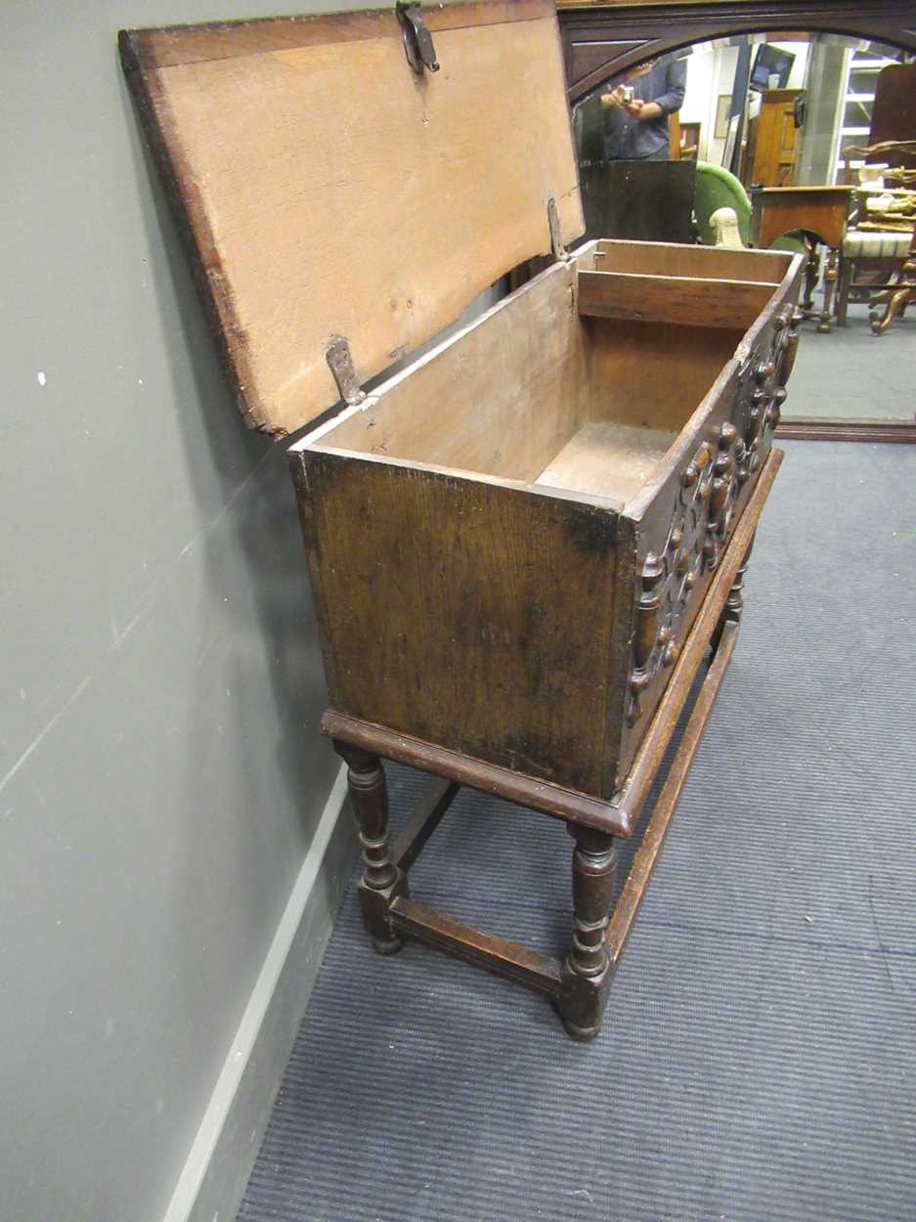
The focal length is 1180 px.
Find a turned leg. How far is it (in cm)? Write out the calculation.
Pixel: (372, 845)
Edges: (358, 747), (387, 952)
Size in the image = √((387 - 358)² + (952 - 747)²) = 207 px
Real size ≈ 32.9 cm
Distance from the camera = focal length × real size / size in the image = 1180 × 32.9 / 207 = 187.5 cm
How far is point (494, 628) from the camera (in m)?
1.474
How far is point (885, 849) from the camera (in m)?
2.163
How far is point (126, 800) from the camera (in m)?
1.394
